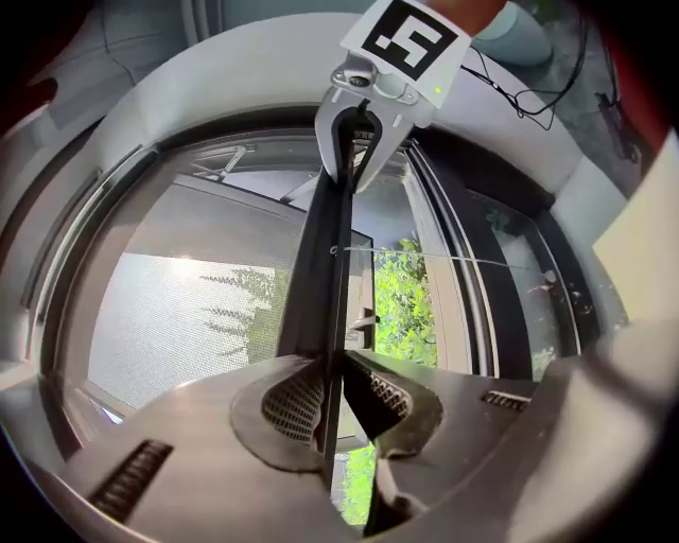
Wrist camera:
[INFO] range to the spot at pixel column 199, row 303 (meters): 0.307
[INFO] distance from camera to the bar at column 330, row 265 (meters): 0.131
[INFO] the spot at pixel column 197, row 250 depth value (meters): 0.346
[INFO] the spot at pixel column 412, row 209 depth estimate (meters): 0.363
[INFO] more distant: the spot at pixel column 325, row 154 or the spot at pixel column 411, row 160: spot at pixel column 411, row 160
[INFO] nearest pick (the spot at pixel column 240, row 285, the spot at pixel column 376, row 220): spot at pixel column 240, row 285
